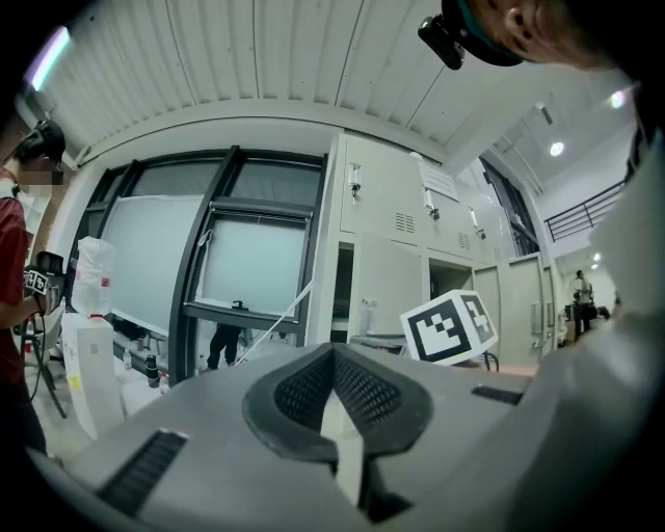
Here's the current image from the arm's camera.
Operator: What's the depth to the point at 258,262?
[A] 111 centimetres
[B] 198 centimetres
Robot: A
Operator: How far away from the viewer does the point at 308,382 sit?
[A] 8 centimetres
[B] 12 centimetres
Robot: A
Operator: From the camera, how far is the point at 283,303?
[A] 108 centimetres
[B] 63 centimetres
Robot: A
